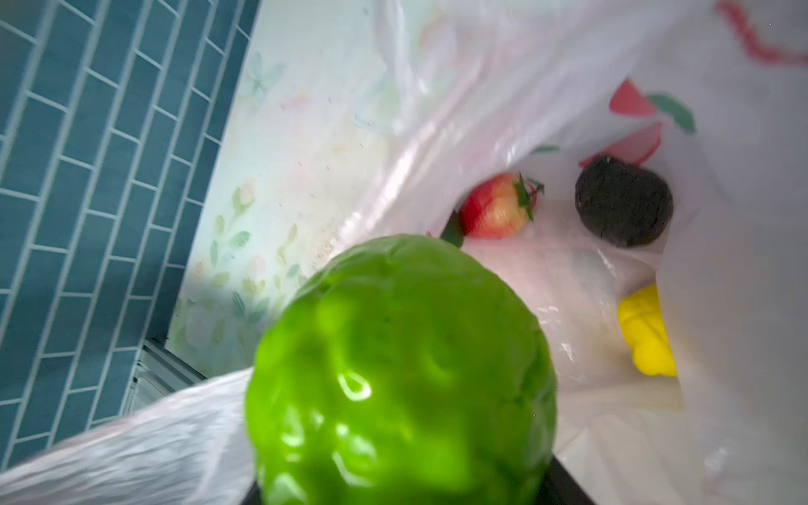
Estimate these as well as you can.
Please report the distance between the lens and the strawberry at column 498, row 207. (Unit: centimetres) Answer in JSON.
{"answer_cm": 26.5}
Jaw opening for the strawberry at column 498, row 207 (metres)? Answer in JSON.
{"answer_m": 0.067}
